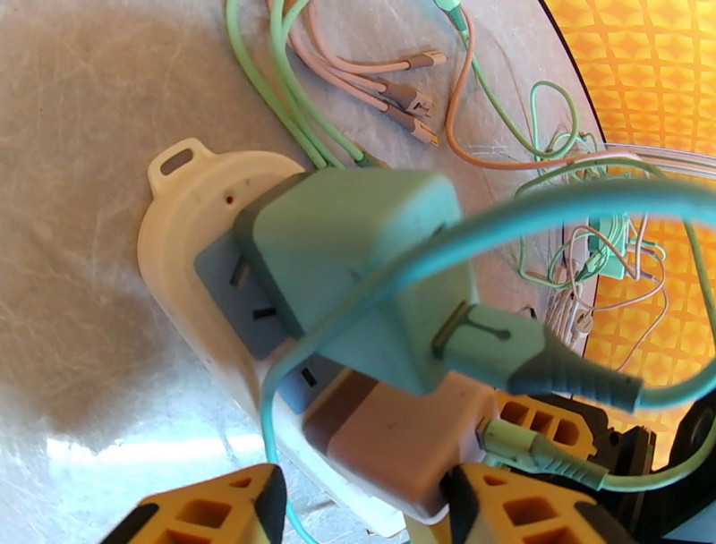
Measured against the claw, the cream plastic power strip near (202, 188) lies left.
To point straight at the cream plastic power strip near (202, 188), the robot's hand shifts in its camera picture up.
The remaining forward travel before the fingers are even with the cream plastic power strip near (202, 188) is 2.3 cm.
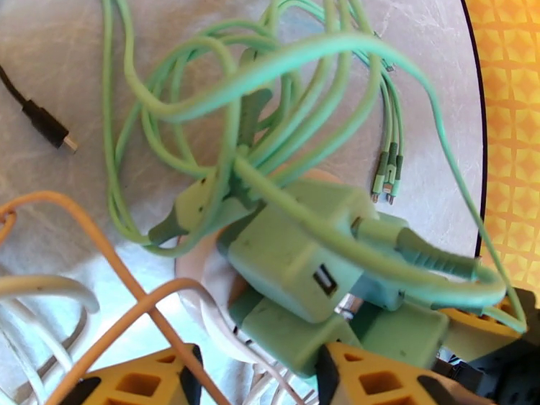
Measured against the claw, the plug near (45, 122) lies left.
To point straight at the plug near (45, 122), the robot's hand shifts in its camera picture up.
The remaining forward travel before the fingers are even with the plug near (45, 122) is 3.4 cm.
